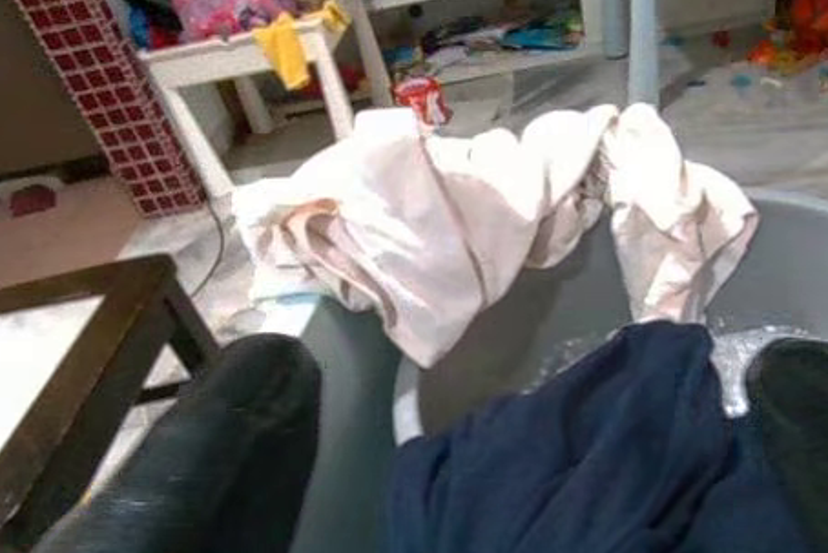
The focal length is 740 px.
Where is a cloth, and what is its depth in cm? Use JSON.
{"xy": [409, 221], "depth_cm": 40.9}
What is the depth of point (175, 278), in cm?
90.3
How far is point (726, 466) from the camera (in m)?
0.31
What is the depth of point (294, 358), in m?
0.09
